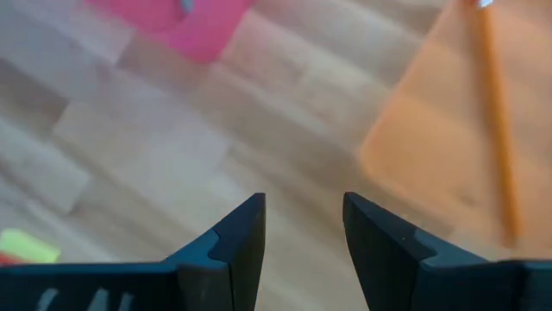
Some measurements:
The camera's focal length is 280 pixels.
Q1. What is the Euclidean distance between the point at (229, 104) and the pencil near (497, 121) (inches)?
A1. 7.7 in

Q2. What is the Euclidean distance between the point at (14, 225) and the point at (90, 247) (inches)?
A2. 2.8 in

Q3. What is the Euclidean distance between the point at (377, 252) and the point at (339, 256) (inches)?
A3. 5.3 in

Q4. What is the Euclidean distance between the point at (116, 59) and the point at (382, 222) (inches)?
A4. 9.3 in

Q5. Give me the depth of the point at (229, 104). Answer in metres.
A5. 0.214 m

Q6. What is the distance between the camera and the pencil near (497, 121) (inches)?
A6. 7.8 in

